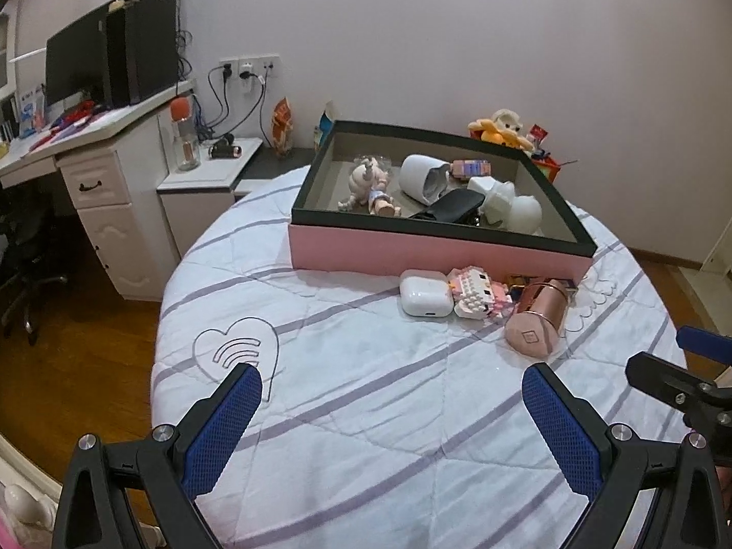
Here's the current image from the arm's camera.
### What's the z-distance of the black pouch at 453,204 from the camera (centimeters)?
Approx. 33.4 cm.

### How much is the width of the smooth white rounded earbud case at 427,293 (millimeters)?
Approx. 41 mm.

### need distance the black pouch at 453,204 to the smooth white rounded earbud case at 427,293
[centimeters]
Approx. 13.3 cm.

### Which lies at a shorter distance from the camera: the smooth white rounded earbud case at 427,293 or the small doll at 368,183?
The smooth white rounded earbud case.

